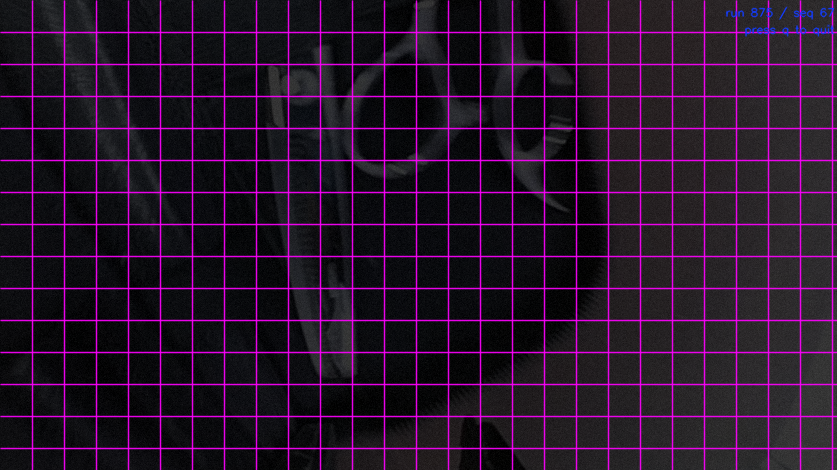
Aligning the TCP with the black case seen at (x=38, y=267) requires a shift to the left.
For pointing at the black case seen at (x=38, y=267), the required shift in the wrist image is up.
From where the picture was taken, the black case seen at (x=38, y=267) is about 8.5 cm away.
